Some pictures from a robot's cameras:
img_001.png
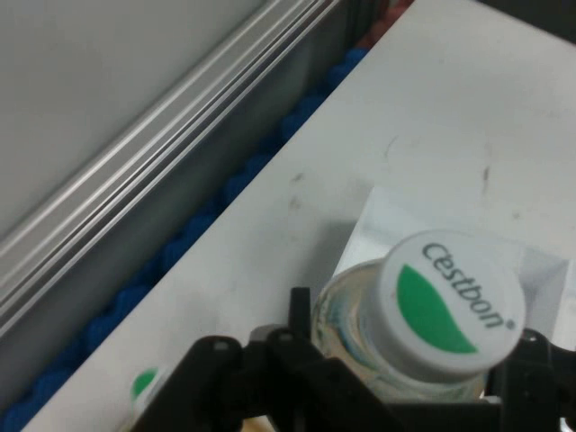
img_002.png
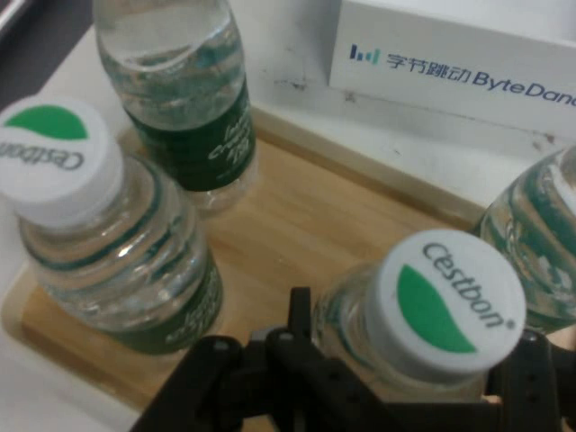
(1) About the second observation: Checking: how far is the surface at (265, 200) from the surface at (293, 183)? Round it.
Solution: 2 cm.
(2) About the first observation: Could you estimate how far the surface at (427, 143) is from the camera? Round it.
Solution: 68 cm.
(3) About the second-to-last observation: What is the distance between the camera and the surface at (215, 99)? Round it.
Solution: 67 cm.
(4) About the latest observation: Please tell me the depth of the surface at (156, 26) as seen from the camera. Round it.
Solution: 20 cm.
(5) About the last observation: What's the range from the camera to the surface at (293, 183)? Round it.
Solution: 33 cm.
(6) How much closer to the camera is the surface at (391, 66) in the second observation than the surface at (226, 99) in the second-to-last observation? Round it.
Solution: 36 cm.
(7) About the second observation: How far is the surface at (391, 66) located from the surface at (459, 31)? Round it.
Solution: 5 cm.
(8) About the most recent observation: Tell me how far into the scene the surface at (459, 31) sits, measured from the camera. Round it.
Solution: 29 cm.
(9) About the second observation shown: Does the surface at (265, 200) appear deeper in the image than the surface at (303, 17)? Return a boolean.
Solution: False
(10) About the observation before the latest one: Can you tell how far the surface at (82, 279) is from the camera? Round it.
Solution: 68 cm.
